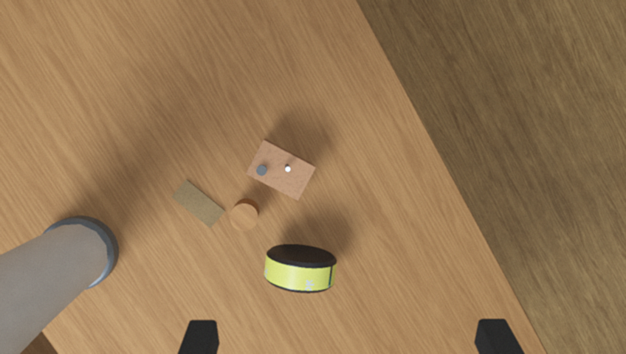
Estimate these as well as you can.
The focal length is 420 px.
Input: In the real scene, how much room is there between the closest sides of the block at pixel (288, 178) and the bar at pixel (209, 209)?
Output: ~59 mm
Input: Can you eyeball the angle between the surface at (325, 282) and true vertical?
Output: ~50 degrees
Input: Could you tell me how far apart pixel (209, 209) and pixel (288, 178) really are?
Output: ~119 mm
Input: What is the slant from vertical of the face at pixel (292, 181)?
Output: ~90 degrees
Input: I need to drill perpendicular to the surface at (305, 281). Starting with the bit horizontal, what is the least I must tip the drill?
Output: ~86 degrees
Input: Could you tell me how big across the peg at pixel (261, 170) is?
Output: ~12 mm
